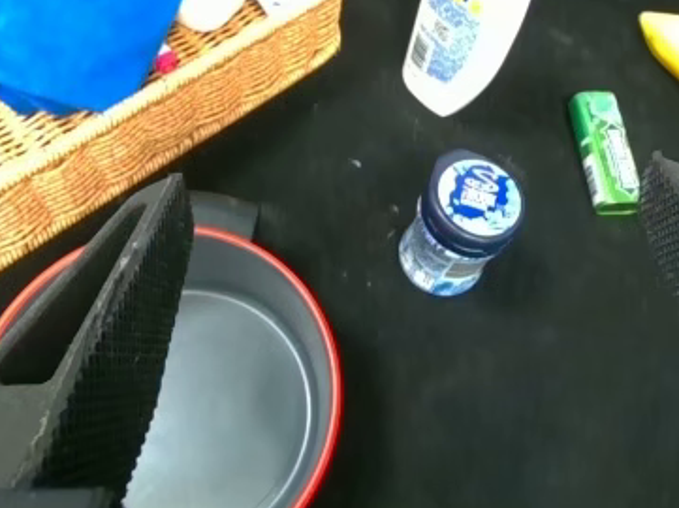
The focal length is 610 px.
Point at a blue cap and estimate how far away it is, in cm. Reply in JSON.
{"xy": [473, 202], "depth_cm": 28.1}
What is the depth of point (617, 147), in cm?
37.9
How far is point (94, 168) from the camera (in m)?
0.313
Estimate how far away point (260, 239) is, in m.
0.342
